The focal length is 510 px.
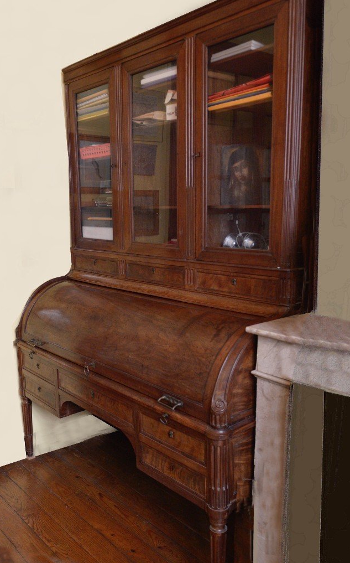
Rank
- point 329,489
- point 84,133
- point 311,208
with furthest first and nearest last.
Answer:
point 84,133 → point 311,208 → point 329,489

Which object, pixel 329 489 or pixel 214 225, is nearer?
pixel 329 489

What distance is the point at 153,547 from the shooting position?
2190 millimetres

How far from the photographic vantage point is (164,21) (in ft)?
8.08

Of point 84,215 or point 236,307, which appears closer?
point 236,307

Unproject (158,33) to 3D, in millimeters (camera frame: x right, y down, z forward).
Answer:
(-69, -1026, 2137)

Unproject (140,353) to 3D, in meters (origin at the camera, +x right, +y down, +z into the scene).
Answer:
(-0.14, 0.28, 2.02)

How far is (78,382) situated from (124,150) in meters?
1.12

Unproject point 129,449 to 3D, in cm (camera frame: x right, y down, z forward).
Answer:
(-27, 100, 303)

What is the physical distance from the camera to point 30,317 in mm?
2800

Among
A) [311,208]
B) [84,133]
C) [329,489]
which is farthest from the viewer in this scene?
[84,133]

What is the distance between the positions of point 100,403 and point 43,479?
79cm

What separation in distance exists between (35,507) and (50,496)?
0.11 meters

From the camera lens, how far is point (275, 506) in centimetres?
165

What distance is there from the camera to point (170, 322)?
6.56 feet

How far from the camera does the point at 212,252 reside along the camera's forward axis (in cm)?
202

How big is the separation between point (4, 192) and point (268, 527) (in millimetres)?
2063

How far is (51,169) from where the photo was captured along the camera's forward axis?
2895 millimetres

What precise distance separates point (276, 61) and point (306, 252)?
0.64m

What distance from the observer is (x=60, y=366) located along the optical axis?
2490 mm

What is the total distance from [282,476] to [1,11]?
254cm

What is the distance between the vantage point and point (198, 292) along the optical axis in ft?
6.87

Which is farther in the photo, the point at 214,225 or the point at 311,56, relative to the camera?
the point at 214,225
